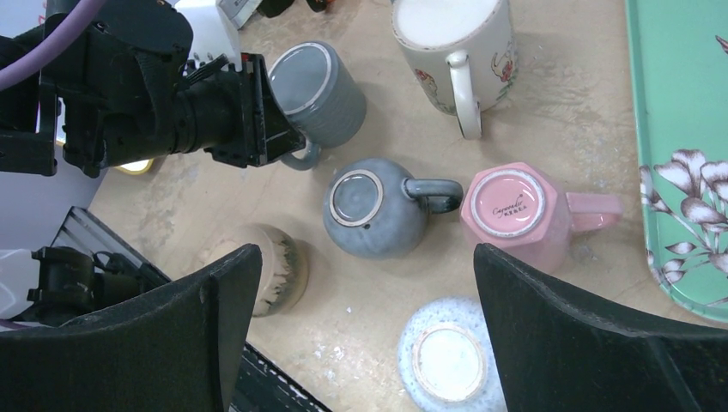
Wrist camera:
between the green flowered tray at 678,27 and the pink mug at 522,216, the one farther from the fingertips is the green flowered tray.
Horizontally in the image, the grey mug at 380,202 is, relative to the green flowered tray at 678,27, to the left.
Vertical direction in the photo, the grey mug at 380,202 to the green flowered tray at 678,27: up.
